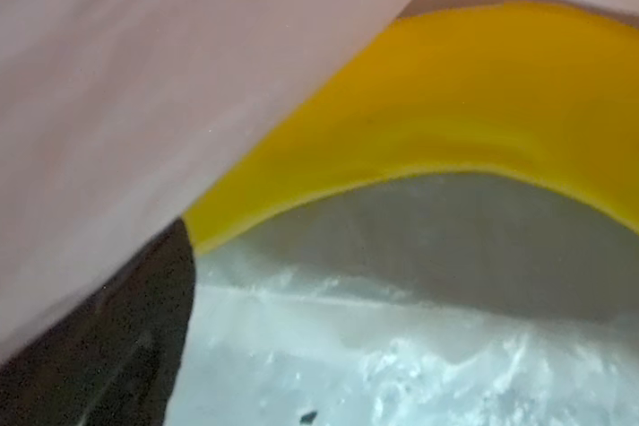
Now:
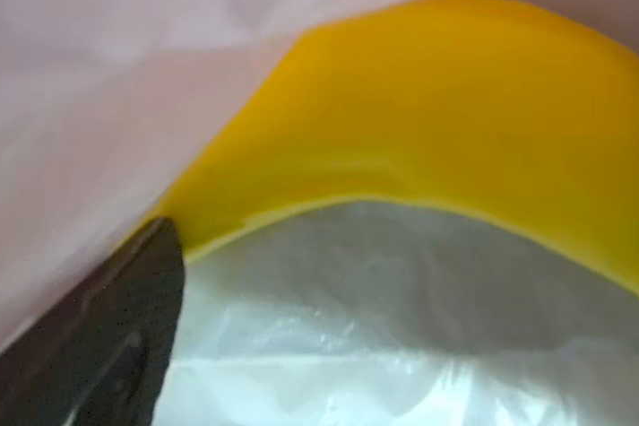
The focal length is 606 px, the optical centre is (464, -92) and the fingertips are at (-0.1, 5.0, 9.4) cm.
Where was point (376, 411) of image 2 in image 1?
[434, 357]
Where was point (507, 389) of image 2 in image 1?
[558, 352]
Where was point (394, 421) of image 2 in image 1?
[450, 368]
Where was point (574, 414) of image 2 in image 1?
[614, 380]
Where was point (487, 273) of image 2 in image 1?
[568, 248]
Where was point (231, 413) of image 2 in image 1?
[291, 345]
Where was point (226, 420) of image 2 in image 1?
[285, 350]
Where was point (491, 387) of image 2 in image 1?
[543, 349]
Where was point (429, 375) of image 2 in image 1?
[487, 332]
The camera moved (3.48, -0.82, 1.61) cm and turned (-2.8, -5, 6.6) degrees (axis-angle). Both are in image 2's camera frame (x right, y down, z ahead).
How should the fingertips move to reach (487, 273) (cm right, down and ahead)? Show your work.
Match in image 1: (568, 248)
Lens distortion: small
Without the rotation = (568, 248) rotated by (2.8, 5, -6.6) degrees = (657, 200)
Shift in x = 657 - 487 = 170 px
Pixels from centre = 657 - 464 = 193 px
Depth = (focal length * move right - pixels from centre * move ahead) / shift = (606 * 3.48 - 193 * 1.61) / 170 = (2108.88 - 310.73) / 170 = 1798.15 / 170 = 10.6 cm
Right of the camera: about 0.4 cm
Down from the camera: about 6.0 cm
From the fingertips = (right, down, depth) - fingertips = (0.4, 6.0, 10.6) - (-0.1, 5.0, 9.4) = (0.5, 1.0, 1.2) cm
Between the fingers? maybe
